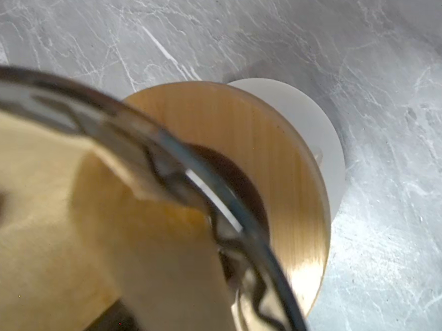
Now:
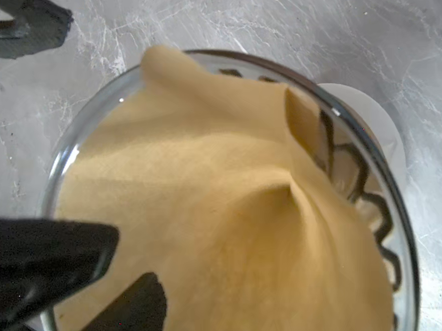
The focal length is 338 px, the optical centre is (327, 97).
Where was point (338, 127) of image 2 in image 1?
moved
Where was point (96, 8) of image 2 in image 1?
out of view
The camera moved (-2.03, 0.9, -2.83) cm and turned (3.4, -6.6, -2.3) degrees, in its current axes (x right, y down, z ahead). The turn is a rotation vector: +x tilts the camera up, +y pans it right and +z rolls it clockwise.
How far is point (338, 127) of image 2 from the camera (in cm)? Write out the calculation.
In image 1: it moved, so can't triangulate
Estimated depth ≈ 8.1 cm
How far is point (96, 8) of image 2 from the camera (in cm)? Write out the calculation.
In image 1: out of view, so can't triangulate
Estimated depth ≈ 29.6 cm
